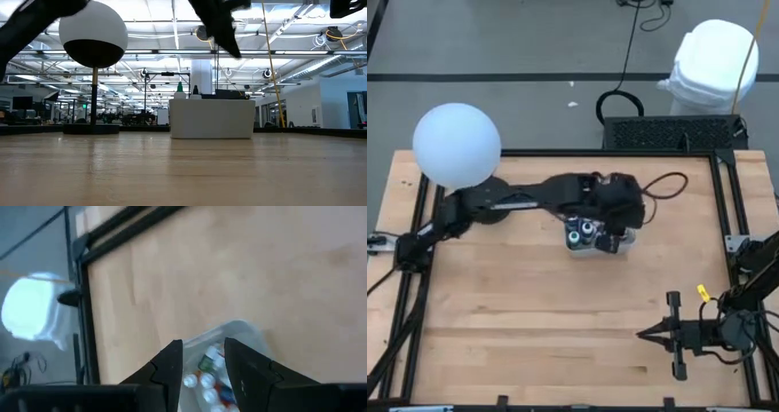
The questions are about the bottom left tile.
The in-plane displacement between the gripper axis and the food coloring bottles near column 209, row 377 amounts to 2.3 cm to the right and 11.7 cm down.
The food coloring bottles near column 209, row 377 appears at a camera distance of 25.3 cm.
